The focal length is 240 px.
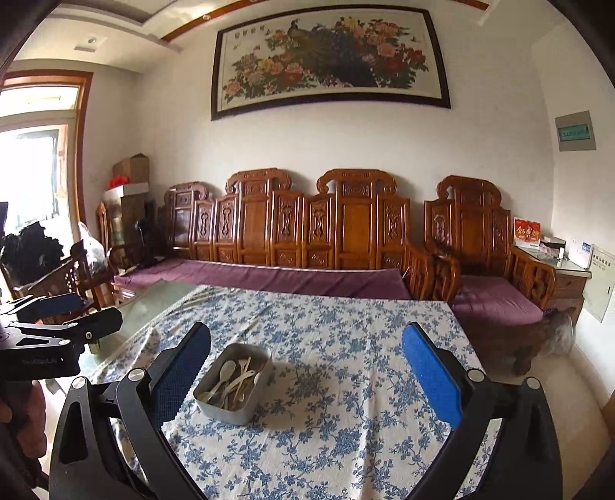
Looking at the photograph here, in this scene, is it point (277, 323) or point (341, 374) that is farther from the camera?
point (277, 323)

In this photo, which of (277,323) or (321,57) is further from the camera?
(321,57)

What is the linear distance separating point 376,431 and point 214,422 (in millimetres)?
321

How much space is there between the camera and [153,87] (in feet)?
5.254

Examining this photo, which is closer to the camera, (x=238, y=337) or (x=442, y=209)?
(x=238, y=337)

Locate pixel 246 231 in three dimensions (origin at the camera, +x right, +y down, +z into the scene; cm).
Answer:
(-42.8, -20.3, 165.9)

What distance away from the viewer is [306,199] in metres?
1.541

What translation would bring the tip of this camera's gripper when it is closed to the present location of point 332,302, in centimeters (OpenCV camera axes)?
(9.7, 12.3, 74.2)

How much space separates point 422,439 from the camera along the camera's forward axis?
0.311m

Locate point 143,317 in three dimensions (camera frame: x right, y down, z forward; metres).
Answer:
(-0.628, 0.222, 0.739)

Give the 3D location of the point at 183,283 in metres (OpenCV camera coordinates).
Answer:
(-0.598, 0.117, 1.048)

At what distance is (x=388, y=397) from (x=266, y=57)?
82.75 inches

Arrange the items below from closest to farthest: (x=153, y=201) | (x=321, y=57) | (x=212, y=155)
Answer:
(x=321, y=57), (x=212, y=155), (x=153, y=201)

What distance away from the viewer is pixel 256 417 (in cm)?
39.5

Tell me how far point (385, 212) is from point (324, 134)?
668 mm

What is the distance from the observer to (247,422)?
381mm

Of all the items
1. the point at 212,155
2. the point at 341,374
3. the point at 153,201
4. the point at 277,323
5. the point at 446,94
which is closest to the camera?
the point at 341,374

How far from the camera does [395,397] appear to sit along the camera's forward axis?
16.93 inches

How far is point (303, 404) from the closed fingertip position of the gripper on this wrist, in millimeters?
406

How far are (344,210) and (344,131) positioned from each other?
543mm

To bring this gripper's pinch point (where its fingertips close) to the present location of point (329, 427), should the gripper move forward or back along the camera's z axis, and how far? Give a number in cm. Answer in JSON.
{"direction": "forward", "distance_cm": 24.5}

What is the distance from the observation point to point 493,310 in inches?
32.25

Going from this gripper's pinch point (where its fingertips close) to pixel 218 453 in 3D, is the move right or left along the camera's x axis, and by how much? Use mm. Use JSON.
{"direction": "left", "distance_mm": 160}

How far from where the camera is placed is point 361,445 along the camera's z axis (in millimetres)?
325

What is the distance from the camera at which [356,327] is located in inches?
27.92

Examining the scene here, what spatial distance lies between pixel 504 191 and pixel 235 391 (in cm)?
189.3

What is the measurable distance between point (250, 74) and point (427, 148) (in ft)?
4.640
